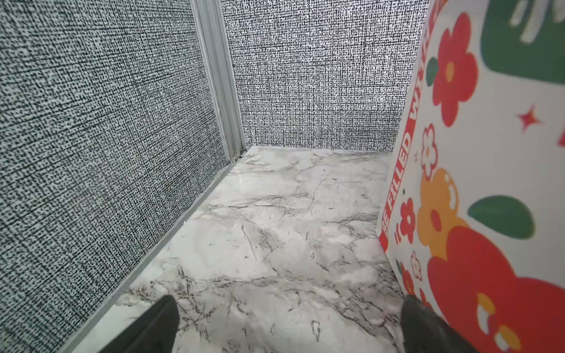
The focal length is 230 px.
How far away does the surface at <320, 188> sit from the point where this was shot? That's 14.1 in.
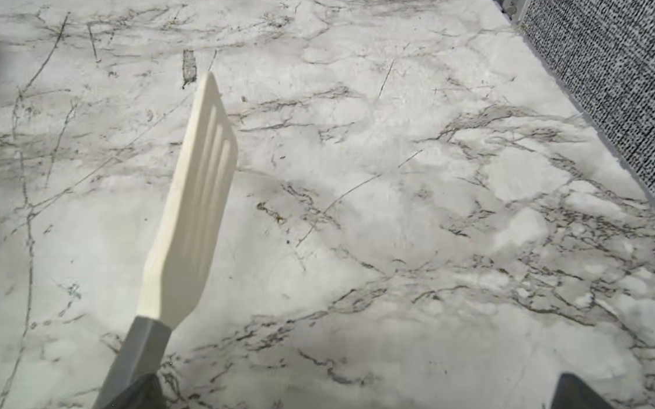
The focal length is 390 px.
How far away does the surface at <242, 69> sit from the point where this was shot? That's 11.5 in.
